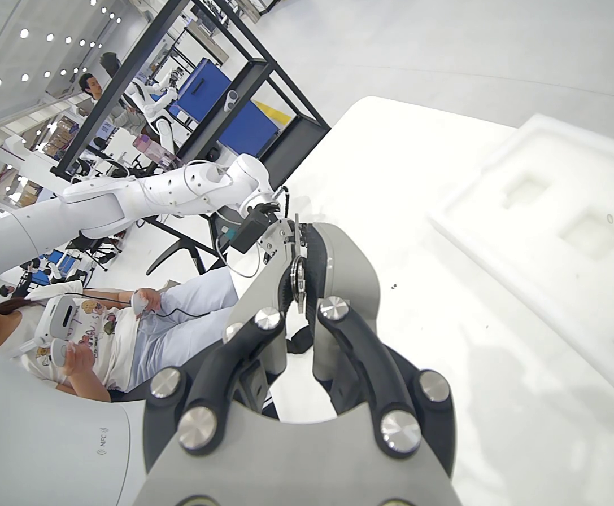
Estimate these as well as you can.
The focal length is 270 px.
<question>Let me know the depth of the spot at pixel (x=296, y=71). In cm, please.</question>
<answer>291.0 cm</answer>
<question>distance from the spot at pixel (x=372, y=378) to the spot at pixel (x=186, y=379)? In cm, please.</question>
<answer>4.9 cm</answer>
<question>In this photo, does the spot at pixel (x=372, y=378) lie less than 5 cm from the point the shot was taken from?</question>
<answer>no</answer>
